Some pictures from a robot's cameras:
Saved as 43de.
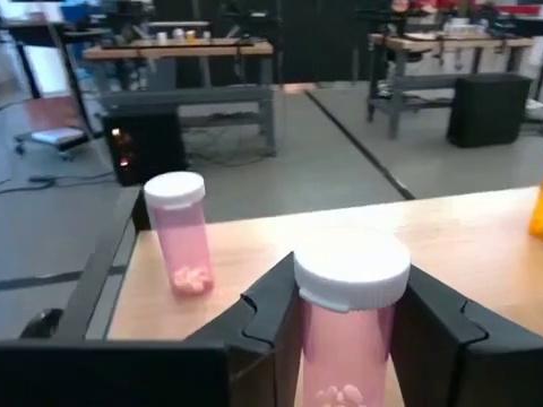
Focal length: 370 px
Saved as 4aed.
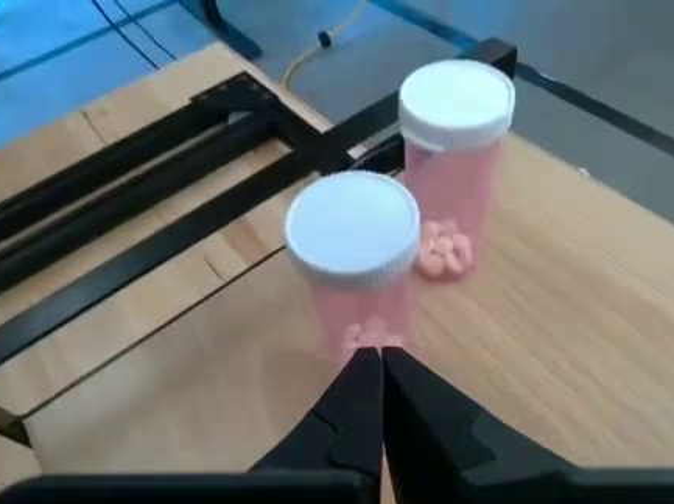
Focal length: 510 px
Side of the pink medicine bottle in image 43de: left.
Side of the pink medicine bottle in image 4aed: right.
